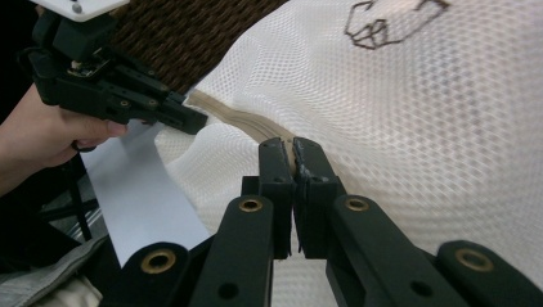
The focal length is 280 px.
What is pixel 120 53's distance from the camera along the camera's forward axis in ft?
0.851

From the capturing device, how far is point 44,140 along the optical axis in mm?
241

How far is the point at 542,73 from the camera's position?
0.291 ft

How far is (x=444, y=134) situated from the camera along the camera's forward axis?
96 millimetres

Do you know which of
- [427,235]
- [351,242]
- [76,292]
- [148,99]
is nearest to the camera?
[351,242]

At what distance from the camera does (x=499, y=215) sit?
9.3 centimetres

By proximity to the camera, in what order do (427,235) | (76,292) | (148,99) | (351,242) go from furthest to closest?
(76,292) > (148,99) > (427,235) > (351,242)

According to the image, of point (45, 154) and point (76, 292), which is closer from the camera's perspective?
point (45, 154)

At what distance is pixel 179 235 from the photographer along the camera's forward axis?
26.8 centimetres

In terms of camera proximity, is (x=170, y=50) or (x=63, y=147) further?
(x=170, y=50)

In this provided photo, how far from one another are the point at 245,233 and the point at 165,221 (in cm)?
25.1

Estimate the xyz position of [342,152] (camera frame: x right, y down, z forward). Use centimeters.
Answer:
(2.8, 0.0, 11.0)

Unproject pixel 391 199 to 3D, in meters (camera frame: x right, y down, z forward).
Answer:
(0.041, 0.016, 0.096)

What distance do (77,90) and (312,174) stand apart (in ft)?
0.694

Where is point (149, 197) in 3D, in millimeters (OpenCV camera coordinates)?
(-136, 49, 312)

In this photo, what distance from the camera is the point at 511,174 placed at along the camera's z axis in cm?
9.1

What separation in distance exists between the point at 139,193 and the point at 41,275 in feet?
0.525

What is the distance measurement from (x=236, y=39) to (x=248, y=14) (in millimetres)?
33

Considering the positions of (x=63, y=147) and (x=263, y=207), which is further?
(x=63, y=147)

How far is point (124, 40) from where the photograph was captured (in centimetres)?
29.4

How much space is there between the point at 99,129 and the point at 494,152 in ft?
0.884

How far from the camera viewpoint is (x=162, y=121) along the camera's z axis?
245mm

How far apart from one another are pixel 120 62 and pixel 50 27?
0.194 feet
